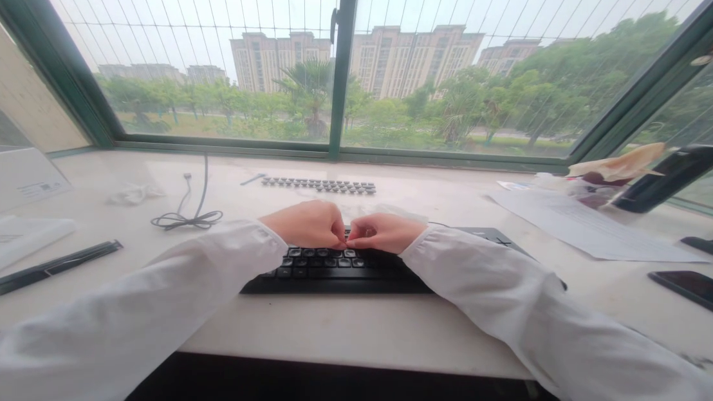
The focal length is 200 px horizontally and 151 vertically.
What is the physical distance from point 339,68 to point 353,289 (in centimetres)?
75.4

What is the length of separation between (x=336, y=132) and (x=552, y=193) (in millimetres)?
684

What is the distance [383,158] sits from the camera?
833mm

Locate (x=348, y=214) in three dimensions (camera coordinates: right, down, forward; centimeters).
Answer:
(-1.9, 3.9, 41.5)

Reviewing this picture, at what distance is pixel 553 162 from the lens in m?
0.88

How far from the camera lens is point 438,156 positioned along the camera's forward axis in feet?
2.81

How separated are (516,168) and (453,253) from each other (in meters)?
0.87

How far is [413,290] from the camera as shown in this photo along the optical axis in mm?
250

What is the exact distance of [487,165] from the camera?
2.855ft

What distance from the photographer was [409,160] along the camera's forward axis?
2.780ft

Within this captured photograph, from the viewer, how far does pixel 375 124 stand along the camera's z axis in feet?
19.64

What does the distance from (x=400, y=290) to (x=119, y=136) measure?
1218mm

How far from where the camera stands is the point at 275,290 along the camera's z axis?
222mm

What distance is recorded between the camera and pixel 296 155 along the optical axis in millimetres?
777

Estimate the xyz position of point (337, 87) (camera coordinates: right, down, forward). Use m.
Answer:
(-0.062, -0.459, 0.624)

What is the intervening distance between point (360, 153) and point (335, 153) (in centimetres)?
10.1

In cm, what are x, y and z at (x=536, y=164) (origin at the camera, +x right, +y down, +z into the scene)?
(68.1, -18.1, 86.9)
